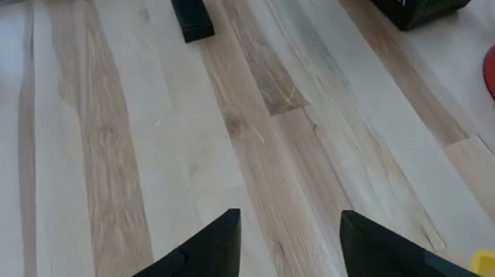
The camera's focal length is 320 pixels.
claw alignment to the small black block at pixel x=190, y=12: left by 9 centimeters and up by 10 centimeters
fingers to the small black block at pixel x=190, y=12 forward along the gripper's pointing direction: 29 centimeters
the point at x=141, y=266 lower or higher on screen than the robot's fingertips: lower
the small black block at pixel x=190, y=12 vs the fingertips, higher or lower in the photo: higher
